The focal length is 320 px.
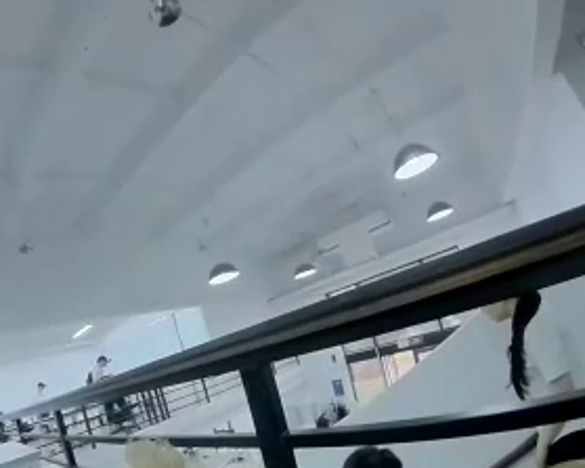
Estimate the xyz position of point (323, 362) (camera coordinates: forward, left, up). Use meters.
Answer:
(6.338, -0.749, -2.491)

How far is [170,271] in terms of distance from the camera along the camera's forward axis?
191.90 inches

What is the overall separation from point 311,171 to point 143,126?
2442 mm

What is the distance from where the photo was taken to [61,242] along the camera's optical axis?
370.9cm

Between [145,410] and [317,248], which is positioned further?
[317,248]

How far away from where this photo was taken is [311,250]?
621.7 centimetres

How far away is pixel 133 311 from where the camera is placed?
4231mm

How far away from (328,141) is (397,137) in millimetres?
896

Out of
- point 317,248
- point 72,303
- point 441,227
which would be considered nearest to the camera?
point 72,303

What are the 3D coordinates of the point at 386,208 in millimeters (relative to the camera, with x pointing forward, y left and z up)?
(5560, -1494, 426)

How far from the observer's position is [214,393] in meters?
5.008

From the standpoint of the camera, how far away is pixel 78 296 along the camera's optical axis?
12.017ft

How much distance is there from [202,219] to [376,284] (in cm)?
498.3

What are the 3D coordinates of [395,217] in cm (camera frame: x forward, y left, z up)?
(556.8, -163.4, 30.3)

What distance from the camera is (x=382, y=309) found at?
48.6 centimetres

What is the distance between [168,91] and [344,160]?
8.411 feet

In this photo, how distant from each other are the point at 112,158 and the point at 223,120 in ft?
4.485

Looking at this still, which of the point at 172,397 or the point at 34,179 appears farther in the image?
the point at 172,397

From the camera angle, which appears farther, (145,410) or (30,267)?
(145,410)

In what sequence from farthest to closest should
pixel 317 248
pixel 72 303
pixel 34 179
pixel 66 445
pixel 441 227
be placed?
pixel 317 248 → pixel 441 227 → pixel 72 303 → pixel 34 179 → pixel 66 445

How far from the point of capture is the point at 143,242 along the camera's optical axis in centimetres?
467.9

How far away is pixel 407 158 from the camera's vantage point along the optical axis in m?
3.609

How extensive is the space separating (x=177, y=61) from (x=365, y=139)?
258.1 cm
